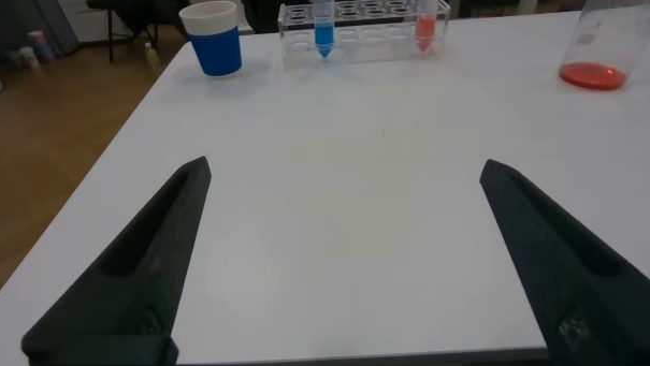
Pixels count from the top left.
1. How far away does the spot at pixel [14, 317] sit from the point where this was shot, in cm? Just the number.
24.3
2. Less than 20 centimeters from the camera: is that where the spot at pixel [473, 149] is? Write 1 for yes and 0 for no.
0
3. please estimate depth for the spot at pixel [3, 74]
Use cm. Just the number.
244.0
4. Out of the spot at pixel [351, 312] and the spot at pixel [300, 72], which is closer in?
spot at pixel [351, 312]
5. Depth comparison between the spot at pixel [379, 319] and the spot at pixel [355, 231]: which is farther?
spot at pixel [355, 231]
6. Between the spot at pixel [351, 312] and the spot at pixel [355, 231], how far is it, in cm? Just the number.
7.1
